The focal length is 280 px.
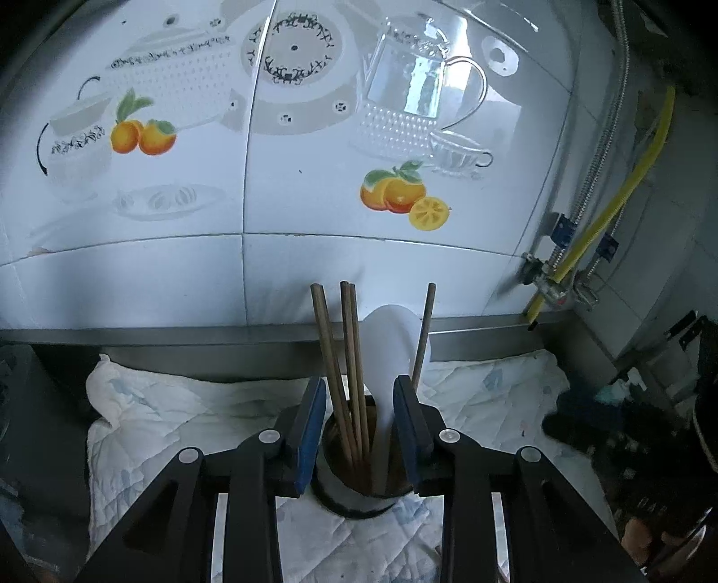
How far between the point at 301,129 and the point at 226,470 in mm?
219

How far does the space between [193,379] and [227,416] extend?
65 millimetres

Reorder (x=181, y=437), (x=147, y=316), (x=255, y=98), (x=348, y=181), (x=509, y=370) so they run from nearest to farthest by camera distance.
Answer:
(x=255, y=98) < (x=348, y=181) < (x=147, y=316) < (x=181, y=437) < (x=509, y=370)

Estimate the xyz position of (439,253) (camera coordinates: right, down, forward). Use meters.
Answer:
(0.089, -0.065, 0.299)

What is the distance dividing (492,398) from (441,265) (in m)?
0.256

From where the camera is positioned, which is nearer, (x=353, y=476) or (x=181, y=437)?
(x=353, y=476)

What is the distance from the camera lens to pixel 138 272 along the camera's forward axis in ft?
0.675

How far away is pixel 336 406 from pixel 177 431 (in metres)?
0.221

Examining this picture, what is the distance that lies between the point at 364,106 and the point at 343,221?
10.6 cm

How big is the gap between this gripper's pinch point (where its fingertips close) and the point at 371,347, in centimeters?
12.4

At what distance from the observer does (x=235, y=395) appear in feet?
0.986

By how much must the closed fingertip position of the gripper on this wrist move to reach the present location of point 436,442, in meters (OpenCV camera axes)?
(0.024, 0.006, -0.054)

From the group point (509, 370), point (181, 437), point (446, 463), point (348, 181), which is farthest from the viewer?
point (509, 370)

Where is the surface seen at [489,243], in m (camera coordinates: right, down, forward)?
(0.160, -0.084, 0.308)

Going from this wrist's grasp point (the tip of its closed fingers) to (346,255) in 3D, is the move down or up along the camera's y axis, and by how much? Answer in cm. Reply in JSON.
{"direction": "up", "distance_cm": 8.9}

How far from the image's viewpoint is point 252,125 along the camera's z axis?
164mm

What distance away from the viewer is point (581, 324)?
47.9cm

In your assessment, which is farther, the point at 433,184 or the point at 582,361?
the point at 582,361

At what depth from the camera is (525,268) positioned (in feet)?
1.161

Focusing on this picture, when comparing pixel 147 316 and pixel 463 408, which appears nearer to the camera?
pixel 147 316

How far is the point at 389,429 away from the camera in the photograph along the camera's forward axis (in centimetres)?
25.7

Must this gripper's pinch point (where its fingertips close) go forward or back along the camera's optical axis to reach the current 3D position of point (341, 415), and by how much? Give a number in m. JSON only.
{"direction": "forward", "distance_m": 0.102}

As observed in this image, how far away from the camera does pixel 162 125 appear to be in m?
0.134

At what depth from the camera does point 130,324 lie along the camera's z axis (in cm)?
23.7

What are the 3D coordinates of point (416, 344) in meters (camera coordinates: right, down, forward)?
(0.053, 0.031, 0.254)

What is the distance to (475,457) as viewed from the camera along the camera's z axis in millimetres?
67

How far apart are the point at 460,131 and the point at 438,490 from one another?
27.0 cm
